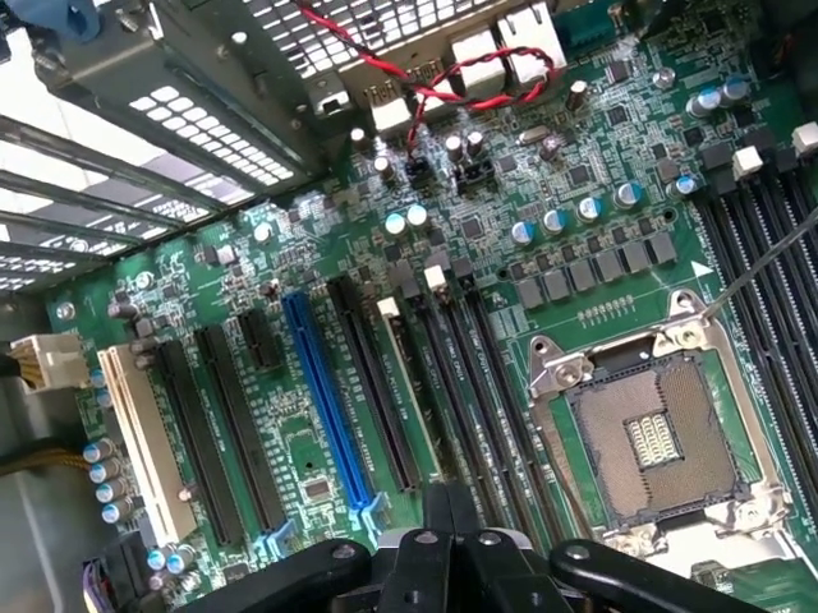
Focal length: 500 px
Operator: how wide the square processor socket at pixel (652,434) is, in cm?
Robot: about 5.0 cm
